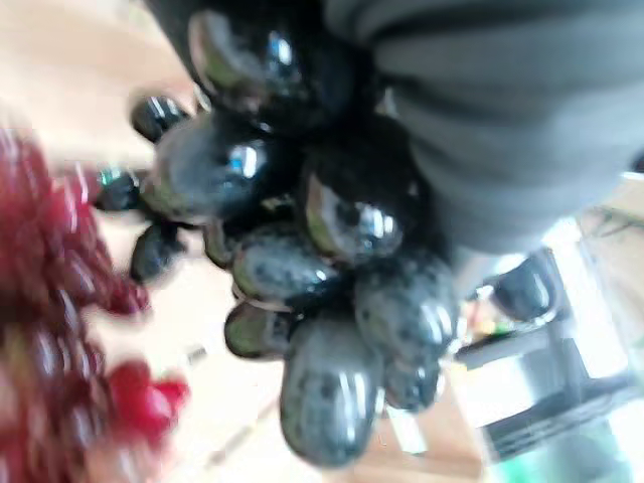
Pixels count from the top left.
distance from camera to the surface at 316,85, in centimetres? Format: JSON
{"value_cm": 6.0}
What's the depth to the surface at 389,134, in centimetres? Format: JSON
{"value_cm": 6.5}
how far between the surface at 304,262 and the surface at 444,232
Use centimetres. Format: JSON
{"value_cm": 3.2}
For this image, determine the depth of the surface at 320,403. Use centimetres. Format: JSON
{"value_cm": 6.8}
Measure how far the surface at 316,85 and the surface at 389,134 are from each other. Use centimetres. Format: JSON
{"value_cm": 1.8}
